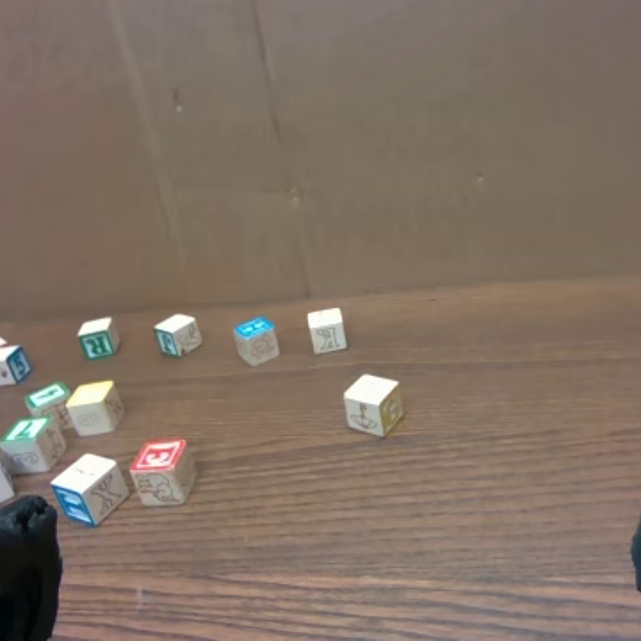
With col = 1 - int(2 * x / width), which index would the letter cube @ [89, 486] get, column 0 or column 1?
column 1
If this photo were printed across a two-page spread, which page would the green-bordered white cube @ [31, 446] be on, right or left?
left
